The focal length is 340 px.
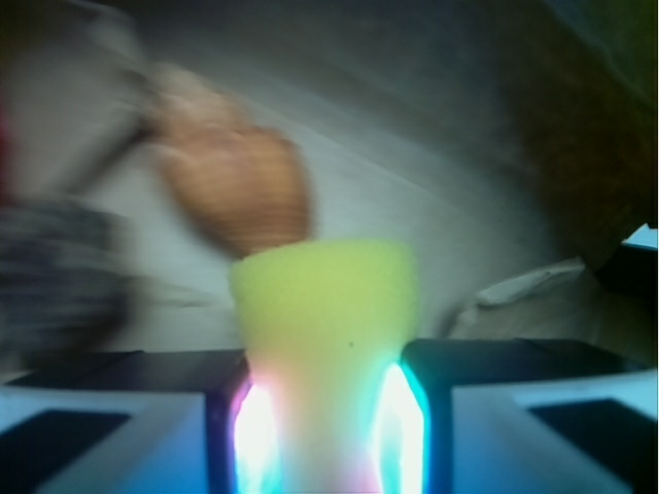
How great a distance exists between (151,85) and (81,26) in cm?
3.6

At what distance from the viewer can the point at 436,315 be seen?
0.341 ft

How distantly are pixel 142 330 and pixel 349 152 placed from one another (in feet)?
0.27

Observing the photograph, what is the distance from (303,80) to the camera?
11.2 cm

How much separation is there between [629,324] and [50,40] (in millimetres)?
214

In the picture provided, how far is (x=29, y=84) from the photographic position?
99 millimetres

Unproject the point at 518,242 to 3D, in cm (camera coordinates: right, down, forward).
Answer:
(7.0, -0.3, 11.3)

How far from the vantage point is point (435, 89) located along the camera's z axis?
4.14 inches

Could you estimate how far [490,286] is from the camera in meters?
0.11

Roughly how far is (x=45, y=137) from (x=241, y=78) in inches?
2.49

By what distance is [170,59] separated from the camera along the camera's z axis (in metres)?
0.11

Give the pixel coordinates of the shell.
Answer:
[242, 196]

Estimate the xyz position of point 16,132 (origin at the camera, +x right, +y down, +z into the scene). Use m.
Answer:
(-0.091, -0.037, 0.095)

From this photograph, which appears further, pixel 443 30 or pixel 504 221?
pixel 504 221

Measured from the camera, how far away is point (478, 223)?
0.11m

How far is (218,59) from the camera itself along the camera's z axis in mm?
112

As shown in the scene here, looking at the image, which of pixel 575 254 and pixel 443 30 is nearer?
pixel 443 30
